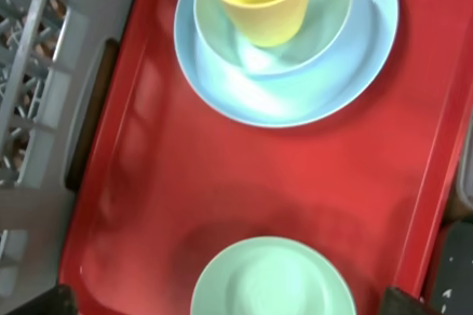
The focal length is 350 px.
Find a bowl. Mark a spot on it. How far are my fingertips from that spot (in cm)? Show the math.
Where the fingertips would meet: pixel (226, 302), depth ≈ 9.5 cm
Bowl: pixel (274, 314), depth ≈ 29.3 cm
Forward = object depth − fingertip depth = 29.3 − 9.5 = 19.8 cm
Right of the fingertips ≈ 4.0 cm
Down from the fingertips ≈ 8.3 cm
Distance = √(forward² + right² + down²) = √(19.8² + 4.0² + 8.3²) = 21.8 cm
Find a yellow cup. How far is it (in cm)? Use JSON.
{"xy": [265, 25], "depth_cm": 26.0}
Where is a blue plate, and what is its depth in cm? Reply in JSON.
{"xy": [284, 100], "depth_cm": 30.1}
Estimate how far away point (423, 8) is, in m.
0.290
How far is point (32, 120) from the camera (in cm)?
27.6
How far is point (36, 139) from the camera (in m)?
0.280
